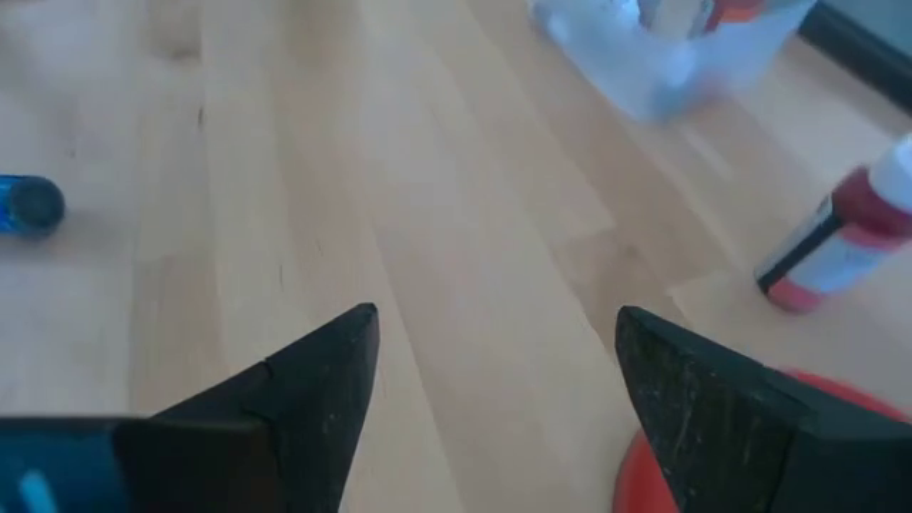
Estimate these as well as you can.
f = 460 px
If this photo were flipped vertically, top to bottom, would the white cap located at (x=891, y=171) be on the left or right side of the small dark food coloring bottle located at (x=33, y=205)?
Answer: right
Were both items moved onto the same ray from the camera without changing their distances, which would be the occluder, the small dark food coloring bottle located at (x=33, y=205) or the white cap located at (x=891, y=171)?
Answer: the white cap
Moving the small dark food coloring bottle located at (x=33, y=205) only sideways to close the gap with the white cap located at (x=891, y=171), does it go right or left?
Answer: right
